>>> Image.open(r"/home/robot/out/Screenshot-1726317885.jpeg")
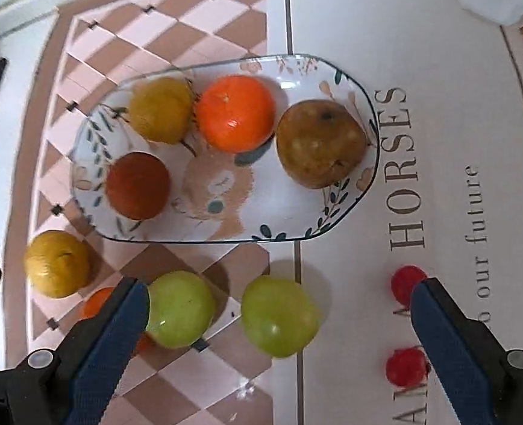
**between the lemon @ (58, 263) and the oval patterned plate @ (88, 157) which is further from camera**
The oval patterned plate

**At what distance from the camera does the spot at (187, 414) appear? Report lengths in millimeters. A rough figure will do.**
~288 millimetres

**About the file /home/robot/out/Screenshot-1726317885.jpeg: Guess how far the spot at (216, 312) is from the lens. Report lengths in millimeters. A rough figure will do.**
~300 millimetres

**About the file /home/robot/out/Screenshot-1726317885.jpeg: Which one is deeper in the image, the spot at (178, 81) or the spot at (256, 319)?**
The spot at (178, 81)

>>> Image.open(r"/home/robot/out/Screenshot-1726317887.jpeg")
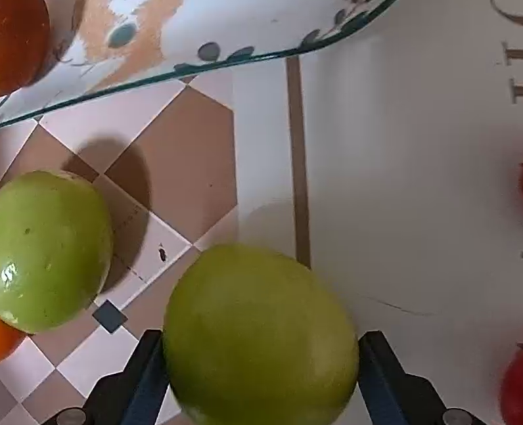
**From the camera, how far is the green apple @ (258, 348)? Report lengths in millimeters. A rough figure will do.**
~88 millimetres

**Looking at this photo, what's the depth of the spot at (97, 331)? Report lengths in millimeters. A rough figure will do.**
~162 millimetres

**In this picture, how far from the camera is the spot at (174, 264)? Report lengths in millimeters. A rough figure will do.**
~149 millimetres

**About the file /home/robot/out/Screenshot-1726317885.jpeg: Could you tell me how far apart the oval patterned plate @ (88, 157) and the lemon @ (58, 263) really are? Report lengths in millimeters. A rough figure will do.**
~108 millimetres

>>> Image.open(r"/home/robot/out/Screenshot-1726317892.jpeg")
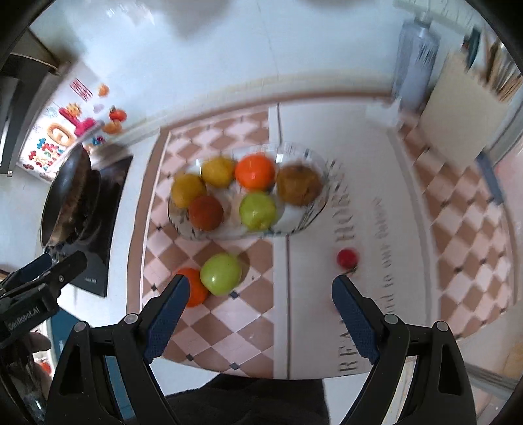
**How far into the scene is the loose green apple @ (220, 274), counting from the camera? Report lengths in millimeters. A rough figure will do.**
~261 millimetres

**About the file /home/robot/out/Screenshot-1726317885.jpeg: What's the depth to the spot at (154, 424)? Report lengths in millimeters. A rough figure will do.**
~292 millimetres

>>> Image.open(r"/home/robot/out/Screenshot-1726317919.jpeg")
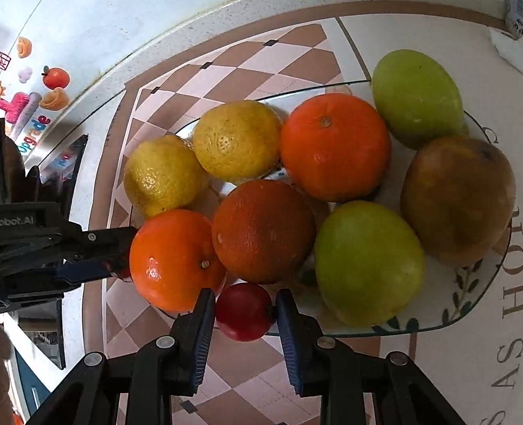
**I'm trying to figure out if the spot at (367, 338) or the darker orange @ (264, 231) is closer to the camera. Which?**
The darker orange @ (264, 231)

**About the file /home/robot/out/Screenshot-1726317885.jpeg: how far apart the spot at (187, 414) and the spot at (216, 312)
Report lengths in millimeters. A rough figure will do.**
~101 millimetres

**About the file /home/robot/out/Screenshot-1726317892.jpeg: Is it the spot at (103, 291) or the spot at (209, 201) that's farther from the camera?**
The spot at (103, 291)

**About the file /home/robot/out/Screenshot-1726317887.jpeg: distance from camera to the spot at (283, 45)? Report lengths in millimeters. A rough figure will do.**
~107 millimetres

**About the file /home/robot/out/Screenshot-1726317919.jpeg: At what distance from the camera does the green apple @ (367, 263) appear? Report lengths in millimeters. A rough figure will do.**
~90 millimetres

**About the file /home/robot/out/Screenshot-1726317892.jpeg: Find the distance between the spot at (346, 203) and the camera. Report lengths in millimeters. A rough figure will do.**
~298 millimetres

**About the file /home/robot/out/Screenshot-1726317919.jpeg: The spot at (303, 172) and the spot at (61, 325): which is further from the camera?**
The spot at (61, 325)

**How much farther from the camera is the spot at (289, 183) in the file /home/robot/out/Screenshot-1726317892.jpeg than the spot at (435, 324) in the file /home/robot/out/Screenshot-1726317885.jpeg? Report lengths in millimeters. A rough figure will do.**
166 millimetres

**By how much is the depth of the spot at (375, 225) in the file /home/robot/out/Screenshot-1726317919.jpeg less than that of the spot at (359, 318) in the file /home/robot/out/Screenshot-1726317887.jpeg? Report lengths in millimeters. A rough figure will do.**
33 millimetres

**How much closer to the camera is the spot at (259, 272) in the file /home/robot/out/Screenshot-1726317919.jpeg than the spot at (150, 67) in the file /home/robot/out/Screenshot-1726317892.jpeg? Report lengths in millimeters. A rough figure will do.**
189 millimetres

